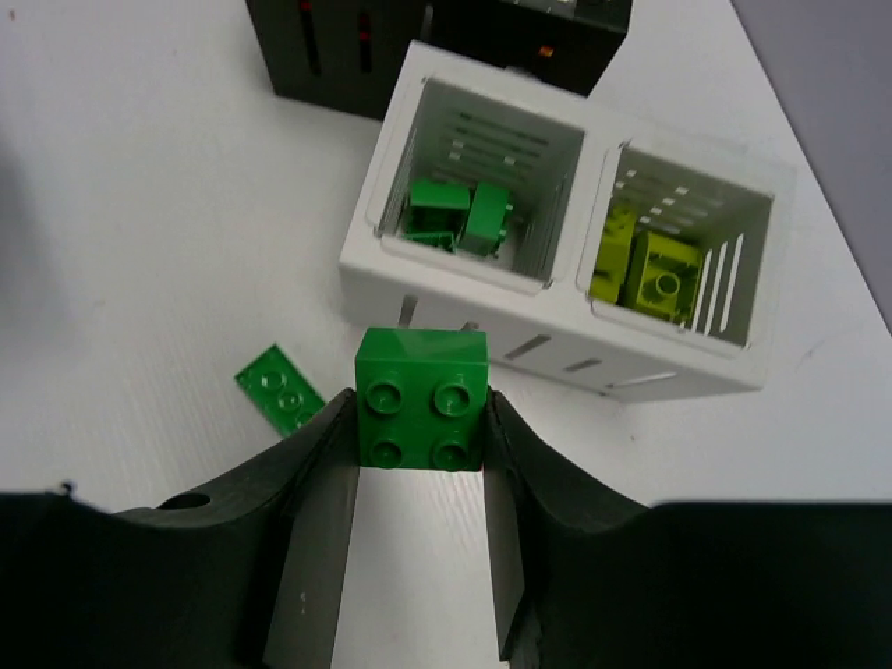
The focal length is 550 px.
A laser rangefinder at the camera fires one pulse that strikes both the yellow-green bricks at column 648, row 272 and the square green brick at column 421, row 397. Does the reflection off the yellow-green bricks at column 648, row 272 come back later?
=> yes
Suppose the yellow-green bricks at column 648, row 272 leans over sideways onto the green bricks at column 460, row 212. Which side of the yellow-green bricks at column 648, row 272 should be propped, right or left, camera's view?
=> left
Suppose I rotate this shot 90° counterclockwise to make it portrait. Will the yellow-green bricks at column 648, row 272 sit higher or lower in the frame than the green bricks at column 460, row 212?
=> higher
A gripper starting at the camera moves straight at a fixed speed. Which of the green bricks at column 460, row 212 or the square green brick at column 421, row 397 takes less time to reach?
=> the square green brick
